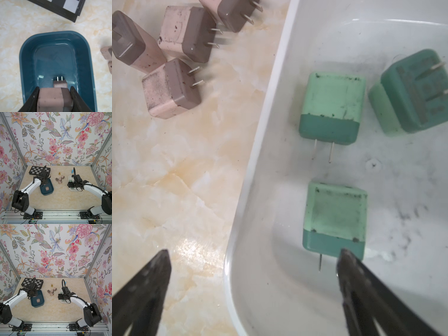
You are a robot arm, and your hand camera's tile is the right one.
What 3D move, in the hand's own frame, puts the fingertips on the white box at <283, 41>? 0.6 inches right, 3.6 inches up and 2.9 inches forward
